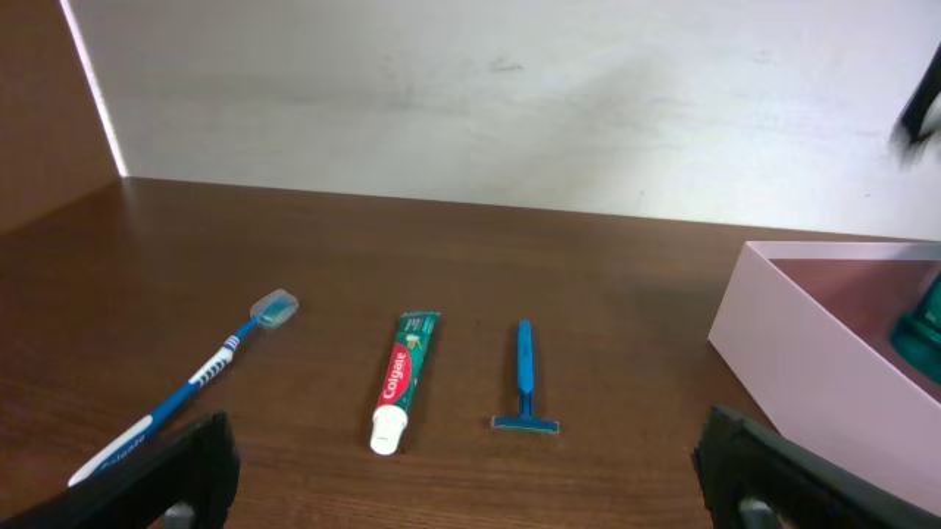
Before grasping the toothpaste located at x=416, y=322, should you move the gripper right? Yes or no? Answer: no
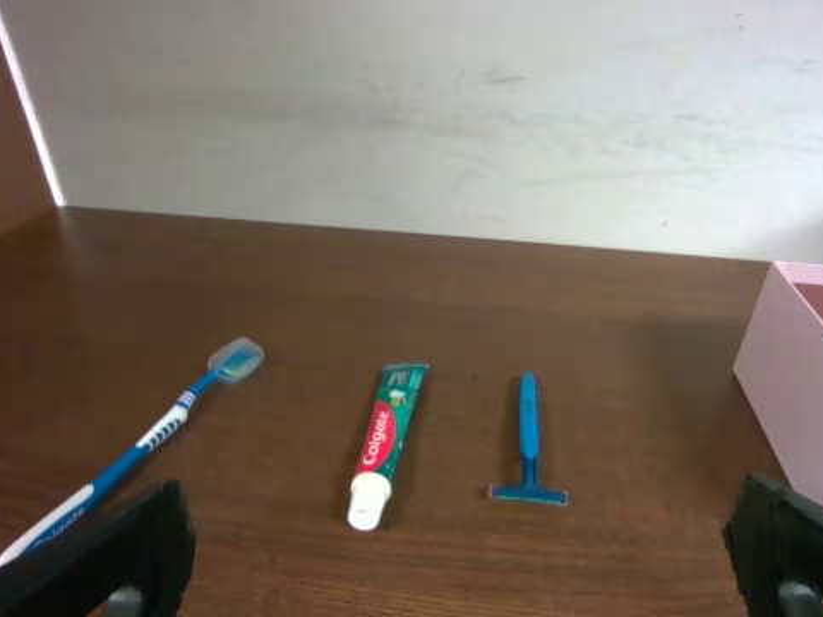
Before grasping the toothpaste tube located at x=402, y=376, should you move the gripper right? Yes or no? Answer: no
